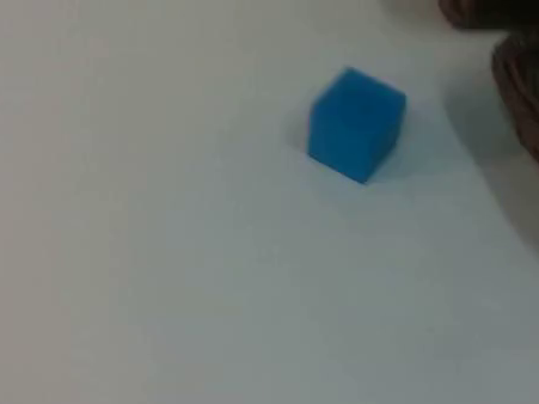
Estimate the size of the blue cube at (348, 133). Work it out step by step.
Real size ~ 6.6 cm
Edges: (332, 167), (376, 80)
Size in pixels = sqrt((376 - 332)**2 + (167 - 80)**2) = 97 px
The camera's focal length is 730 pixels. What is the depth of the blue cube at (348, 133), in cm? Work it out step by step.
Distance from the camera = focal length * real size / size in pixels = 730 * 6.6 / 97 = 49.7 cm
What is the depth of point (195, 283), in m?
0.461
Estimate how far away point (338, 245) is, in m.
0.489
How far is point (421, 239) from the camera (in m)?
0.499
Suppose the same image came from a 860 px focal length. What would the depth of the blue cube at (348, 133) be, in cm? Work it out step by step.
Distance from the camera = focal length * real size / size in pixels = 860 * 6.6 / 97 = 58.5 cm
